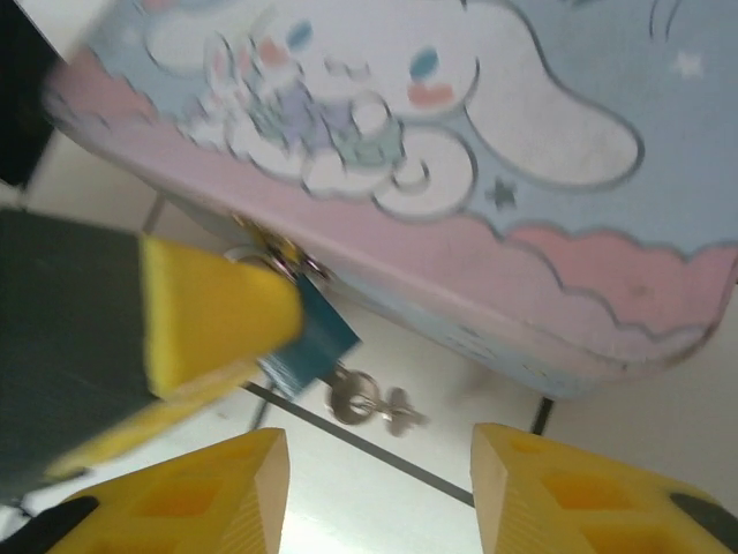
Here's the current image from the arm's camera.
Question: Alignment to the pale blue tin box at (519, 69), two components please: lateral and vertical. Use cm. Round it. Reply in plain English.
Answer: Go 3 cm to the right and 7 cm up.

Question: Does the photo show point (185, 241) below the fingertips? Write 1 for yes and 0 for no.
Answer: 0.

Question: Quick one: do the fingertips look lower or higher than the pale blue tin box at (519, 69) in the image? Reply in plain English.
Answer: In the image, the fingertips appear lower than the pale blue tin box at (519, 69).

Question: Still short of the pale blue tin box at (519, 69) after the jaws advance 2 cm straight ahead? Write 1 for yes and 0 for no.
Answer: 1

